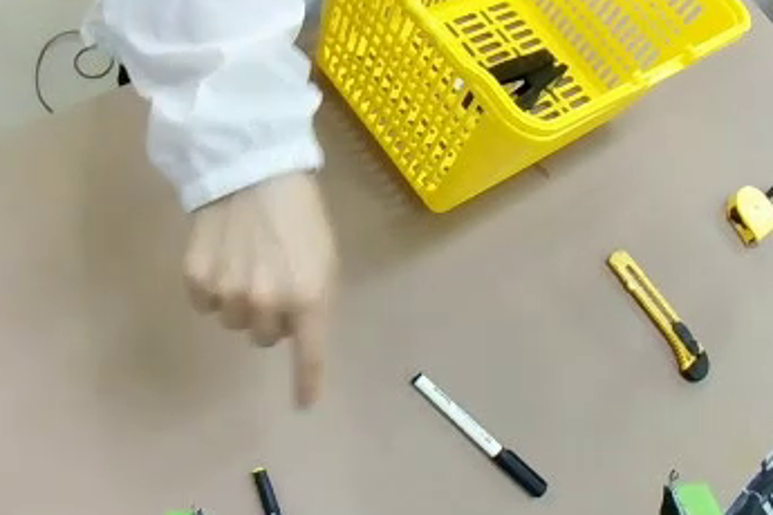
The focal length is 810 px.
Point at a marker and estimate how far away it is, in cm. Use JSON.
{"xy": [476, 437], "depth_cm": 61.2}
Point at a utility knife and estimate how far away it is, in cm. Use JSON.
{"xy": [659, 316], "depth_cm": 72.4}
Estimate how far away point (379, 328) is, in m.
0.633
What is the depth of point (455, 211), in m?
0.707
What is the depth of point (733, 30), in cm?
66.4
